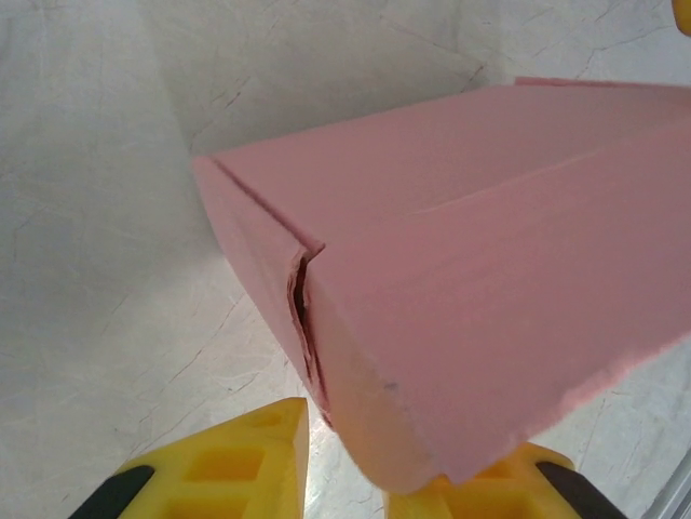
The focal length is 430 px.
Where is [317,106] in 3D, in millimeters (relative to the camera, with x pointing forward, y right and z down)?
(184, -9, -67)

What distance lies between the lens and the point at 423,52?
0.201 m

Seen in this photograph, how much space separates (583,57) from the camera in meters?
0.238

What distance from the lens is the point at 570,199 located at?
3.34 inches

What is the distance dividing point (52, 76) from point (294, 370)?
0.143 metres

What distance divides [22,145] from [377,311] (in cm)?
15.0

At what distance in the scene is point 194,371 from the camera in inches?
6.58

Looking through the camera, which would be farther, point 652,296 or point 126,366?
point 126,366

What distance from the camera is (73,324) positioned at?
0.499ft

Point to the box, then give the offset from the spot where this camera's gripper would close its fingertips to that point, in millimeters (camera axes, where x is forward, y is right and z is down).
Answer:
(486, 271), offset (-24, 23, -33)

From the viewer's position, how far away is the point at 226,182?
122 mm

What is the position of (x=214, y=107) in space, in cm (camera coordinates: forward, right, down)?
(16.8, -5.0, -6.1)

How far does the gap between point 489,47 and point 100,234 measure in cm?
20.1

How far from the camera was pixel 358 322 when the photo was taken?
0.062 metres

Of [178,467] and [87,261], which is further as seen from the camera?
[87,261]

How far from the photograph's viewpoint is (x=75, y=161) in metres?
0.152

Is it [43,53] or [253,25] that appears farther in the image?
[253,25]

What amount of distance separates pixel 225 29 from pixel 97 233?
9.4 cm
